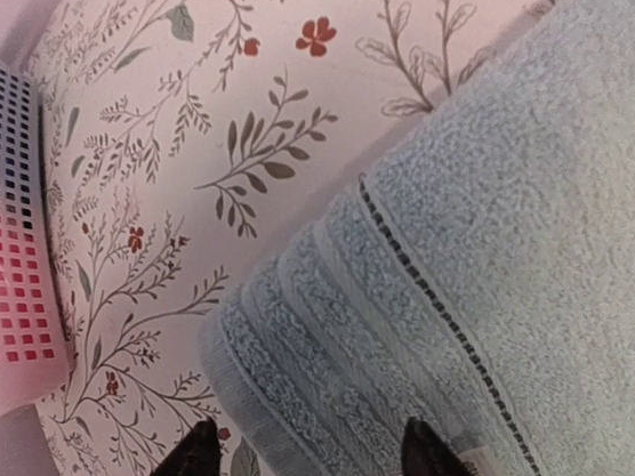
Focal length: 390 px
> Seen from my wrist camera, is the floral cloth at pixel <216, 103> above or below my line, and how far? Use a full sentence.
In gripper coordinates, the vertical delta from the gripper's pointing axis to the floral cloth at pixel <216, 103> is 7.4 cm up.
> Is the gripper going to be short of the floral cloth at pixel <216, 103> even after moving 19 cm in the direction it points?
no
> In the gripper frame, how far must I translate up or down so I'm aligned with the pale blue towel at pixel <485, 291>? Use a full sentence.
Aligning the fingers with the pale blue towel, as seen in the wrist camera, takes a vertical move of 3.8 cm up.
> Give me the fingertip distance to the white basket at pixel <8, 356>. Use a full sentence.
From the end effector fingertips to the white basket it is 19.8 cm.
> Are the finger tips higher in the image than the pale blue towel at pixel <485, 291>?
No.
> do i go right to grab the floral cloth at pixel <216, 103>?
no
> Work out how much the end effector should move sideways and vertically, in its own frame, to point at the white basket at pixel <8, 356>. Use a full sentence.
The sideways and vertical offset from the gripper's axis to the white basket at pixel <8, 356> is 18.0 cm left and 4.9 cm down.
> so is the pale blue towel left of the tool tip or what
no
